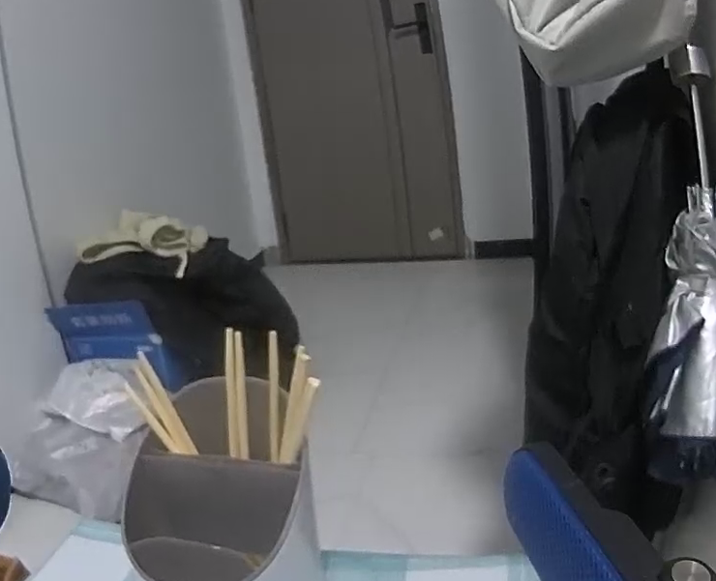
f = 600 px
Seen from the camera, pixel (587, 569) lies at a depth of 82 millimetres.
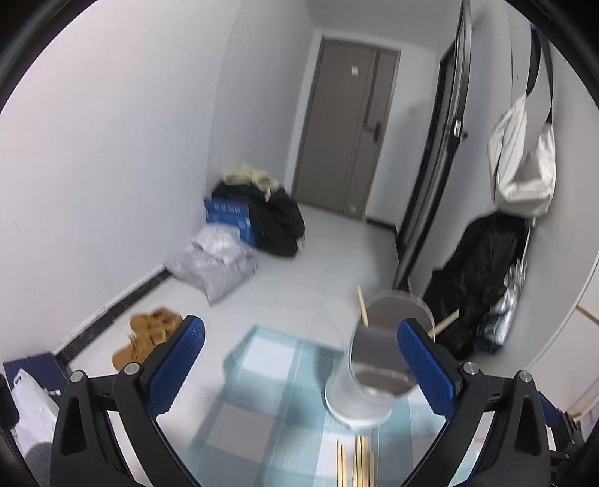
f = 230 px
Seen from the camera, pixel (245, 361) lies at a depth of 343 millimetres.
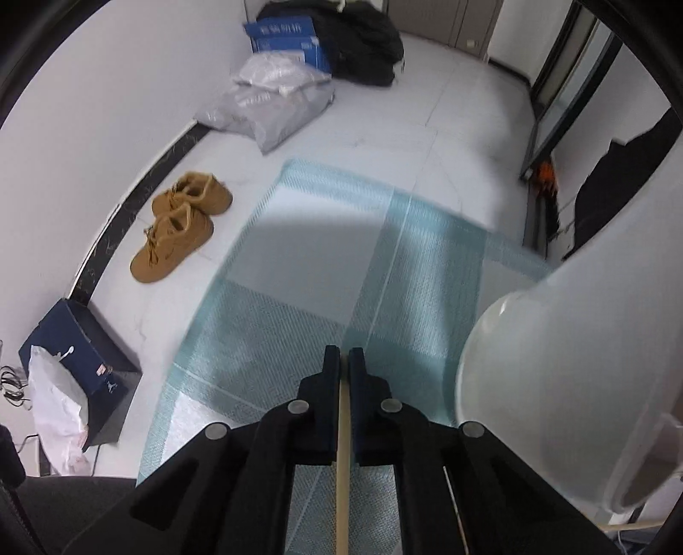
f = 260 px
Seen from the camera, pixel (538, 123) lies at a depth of 862 millimetres.
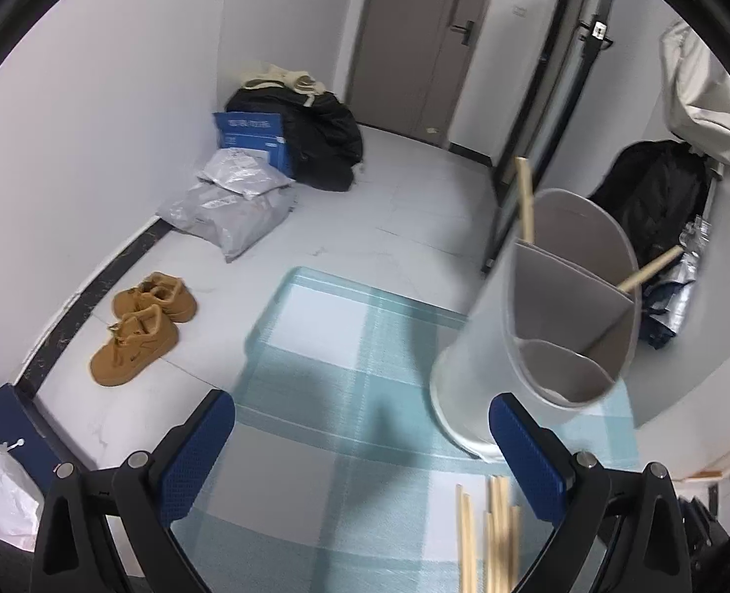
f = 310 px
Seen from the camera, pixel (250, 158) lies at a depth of 989 millimetres.
